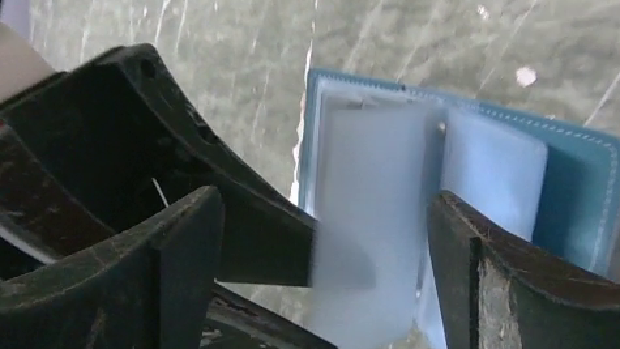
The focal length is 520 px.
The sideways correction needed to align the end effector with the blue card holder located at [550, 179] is 7.6 centimeters to the right.
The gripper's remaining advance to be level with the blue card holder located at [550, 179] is 2.2 centimeters.
